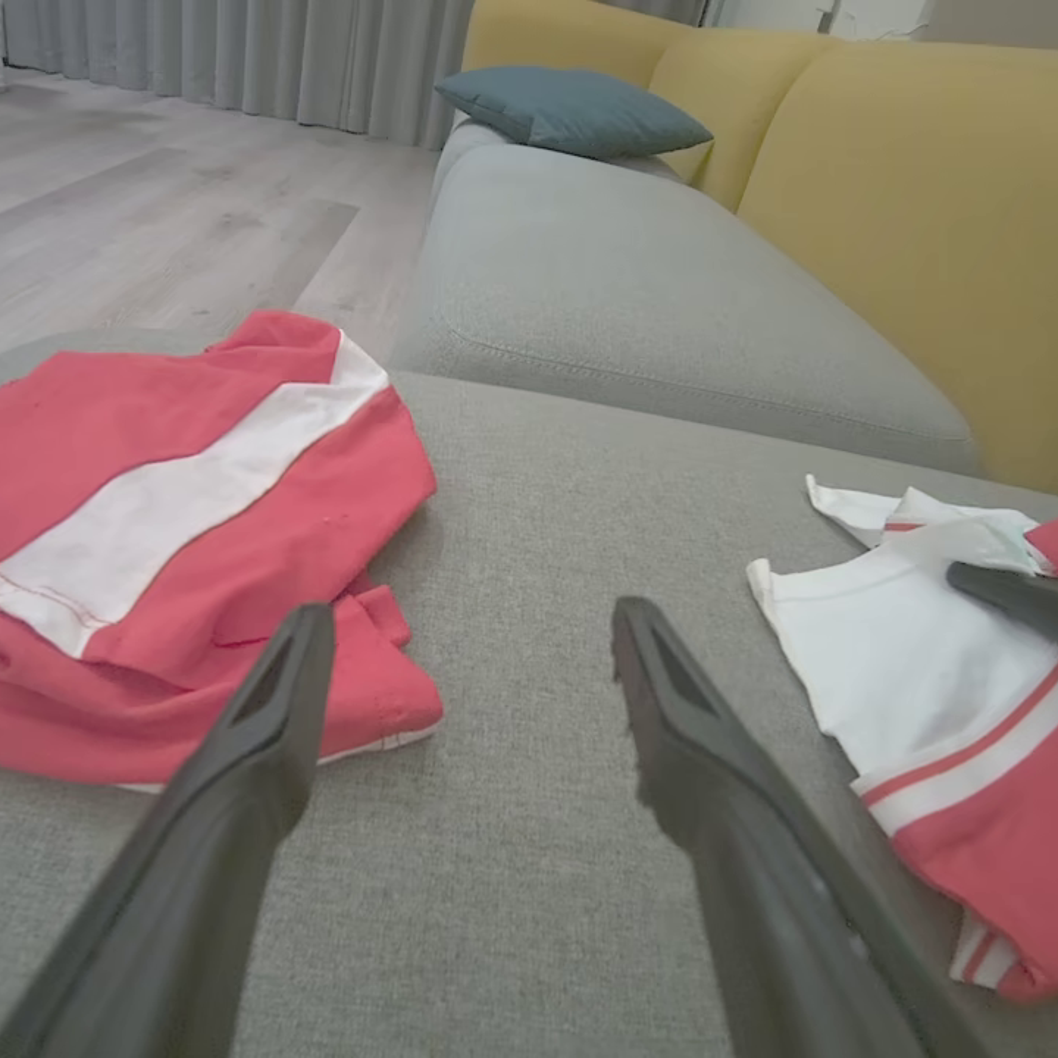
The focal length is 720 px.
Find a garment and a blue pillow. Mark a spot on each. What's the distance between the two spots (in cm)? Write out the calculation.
Garment: pixel (152, 497), depth ≈ 23.9 cm
Blue pillow: pixel (576, 112), depth ≈ 148.6 cm
Offset in the image plane ≈ 97.8 cm
Depth offset = 148.6 - 23.9 = 124.7 cm
Straight-line distance = sqrt(offset in the image plane^2 + depth offset^2) = sqrt(97.8^2 + 124.7^2) = 158.5 cm
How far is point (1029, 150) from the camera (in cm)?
73.2
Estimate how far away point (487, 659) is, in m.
0.245
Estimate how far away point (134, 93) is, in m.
3.146
